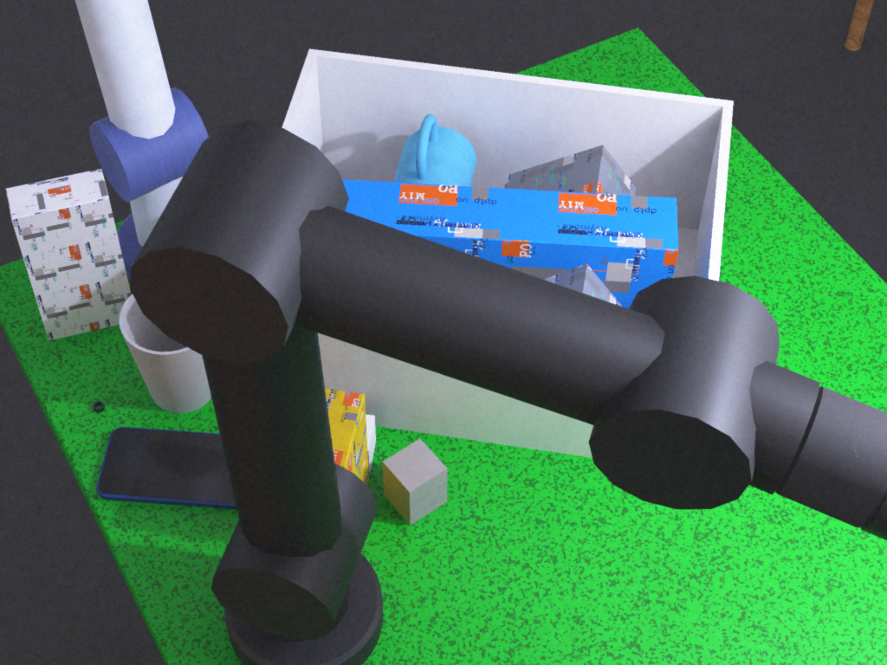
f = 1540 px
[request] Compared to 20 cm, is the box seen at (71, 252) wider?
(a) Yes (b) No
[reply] (b)
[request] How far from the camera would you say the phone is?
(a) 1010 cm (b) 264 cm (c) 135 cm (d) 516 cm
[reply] (c)
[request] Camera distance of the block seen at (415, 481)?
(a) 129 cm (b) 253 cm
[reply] (a)
